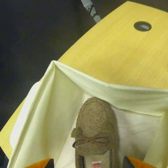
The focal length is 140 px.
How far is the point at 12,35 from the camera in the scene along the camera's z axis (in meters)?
0.596

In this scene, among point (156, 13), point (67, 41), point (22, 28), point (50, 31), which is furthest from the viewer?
point (67, 41)

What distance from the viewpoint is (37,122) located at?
201 millimetres

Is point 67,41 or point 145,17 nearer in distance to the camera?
point 145,17

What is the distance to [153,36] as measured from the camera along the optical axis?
0.369 m

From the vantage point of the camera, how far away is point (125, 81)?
34.0cm

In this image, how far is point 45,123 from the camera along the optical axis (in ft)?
0.721

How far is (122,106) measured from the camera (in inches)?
10.07

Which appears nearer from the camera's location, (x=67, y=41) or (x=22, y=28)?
(x=22, y=28)

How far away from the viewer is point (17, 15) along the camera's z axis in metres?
0.543

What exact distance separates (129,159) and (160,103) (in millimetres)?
98

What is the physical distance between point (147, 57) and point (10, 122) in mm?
470

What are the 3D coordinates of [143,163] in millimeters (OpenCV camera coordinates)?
(57, 85, 107)

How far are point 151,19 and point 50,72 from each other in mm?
416

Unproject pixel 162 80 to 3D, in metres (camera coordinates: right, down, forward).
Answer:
(0.187, -0.016, 0.306)

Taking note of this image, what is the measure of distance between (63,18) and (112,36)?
1.459 ft

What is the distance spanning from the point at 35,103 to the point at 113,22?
414 mm

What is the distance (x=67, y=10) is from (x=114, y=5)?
0.253 meters

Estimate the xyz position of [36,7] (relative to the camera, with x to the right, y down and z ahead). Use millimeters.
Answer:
(-229, -441, 573)

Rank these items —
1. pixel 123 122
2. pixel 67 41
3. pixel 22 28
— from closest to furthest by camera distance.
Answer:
pixel 123 122, pixel 22 28, pixel 67 41

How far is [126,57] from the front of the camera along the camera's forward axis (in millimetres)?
367

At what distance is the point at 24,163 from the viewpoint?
0.180 m

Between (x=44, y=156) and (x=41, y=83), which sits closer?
(x=41, y=83)
